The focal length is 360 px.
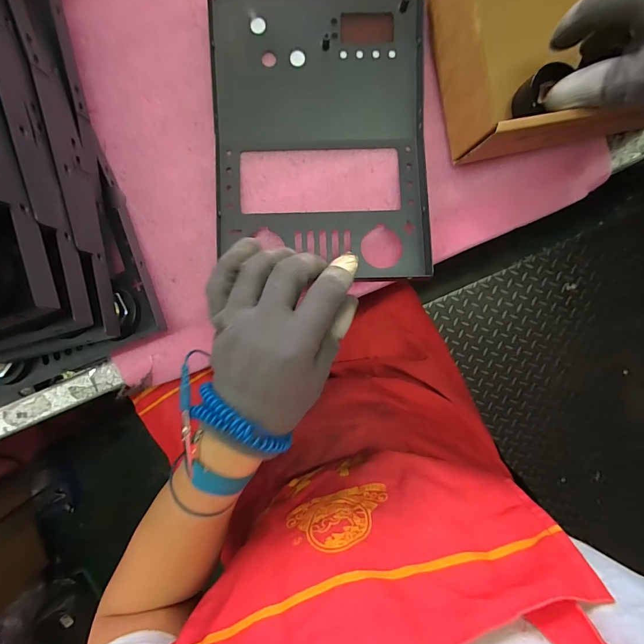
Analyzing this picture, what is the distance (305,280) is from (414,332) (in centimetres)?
30.4

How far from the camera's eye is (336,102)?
0.926ft

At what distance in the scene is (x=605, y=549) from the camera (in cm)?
112.5

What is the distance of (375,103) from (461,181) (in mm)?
88

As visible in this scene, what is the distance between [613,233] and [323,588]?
130.5 centimetres

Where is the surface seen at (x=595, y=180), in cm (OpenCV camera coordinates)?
(21.4, -11.1, 30.1)

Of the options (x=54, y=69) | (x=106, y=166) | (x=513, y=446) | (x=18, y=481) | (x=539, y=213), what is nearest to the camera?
(x=54, y=69)

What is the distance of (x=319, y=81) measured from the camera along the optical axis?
0.917ft

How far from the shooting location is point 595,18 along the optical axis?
21.8 centimetres

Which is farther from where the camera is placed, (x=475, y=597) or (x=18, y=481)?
(x=18, y=481)

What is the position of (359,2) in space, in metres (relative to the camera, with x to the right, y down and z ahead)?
(0.026, -0.232, 0.276)

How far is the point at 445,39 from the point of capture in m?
0.26

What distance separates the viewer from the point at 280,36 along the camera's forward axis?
0.895 ft

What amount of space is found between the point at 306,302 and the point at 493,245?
3.102 ft

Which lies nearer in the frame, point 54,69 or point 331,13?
point 54,69

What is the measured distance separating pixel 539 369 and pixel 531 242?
0.37 m

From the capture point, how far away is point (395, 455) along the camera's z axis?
304mm

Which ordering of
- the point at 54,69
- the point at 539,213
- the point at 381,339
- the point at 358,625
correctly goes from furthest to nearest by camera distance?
the point at 381,339 → the point at 539,213 → the point at 54,69 → the point at 358,625

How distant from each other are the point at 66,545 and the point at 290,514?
109.8 cm

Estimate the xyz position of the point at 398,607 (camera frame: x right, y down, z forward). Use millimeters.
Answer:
(42, 158, 197)

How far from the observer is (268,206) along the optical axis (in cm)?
27.9

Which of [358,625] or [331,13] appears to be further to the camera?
[331,13]

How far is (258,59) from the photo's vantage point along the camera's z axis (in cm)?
27.3
